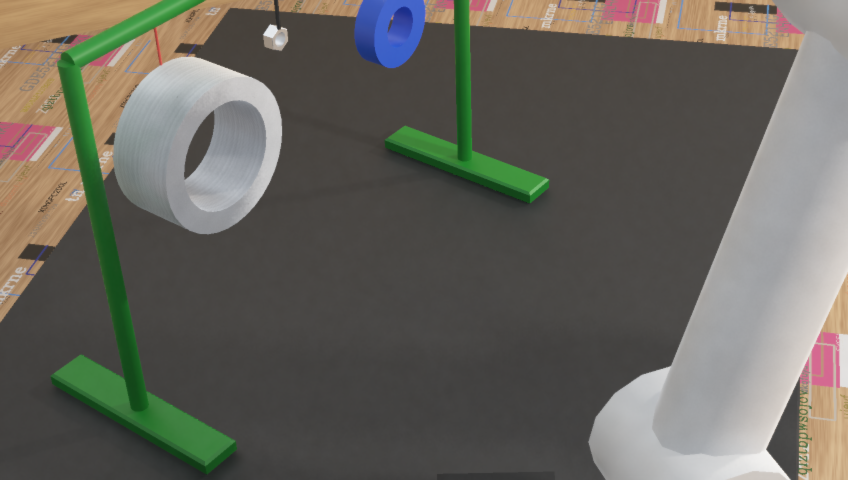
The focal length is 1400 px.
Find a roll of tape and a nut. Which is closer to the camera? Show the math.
Roll of tape: pixel (170, 131), depth: about 86.7 cm
Nut: pixel (275, 38), depth: about 98.5 cm
Comparison: 86.7 < 98.5
Answer: roll of tape
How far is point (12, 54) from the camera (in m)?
2.975
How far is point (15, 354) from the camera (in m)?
1.071
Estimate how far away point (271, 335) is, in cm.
107.9
